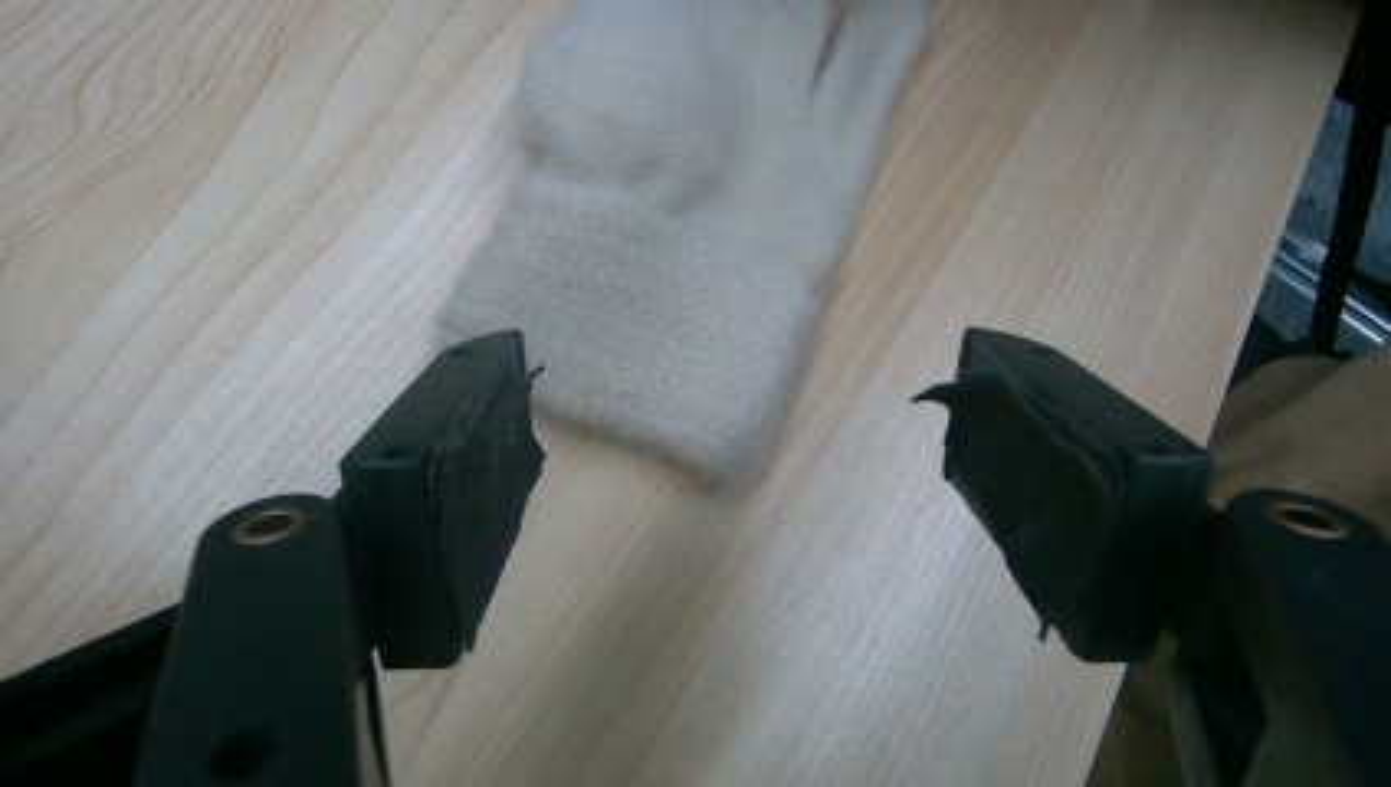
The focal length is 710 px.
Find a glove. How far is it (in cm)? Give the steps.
Pixel: (690, 247)
Endpoints: (524, 133), (841, 249)
Apparent size = √((841 − 524)² + (249 − 133)²) = 338 px
Real size ≈ 8.1 cm
Distance from the camera = focal length × real size ÷ apparent size = 710 × 8.1 ÷ 338 = 17.0 cm
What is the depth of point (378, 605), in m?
0.075
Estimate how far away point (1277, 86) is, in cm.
23.4
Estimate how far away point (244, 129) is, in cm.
17.7
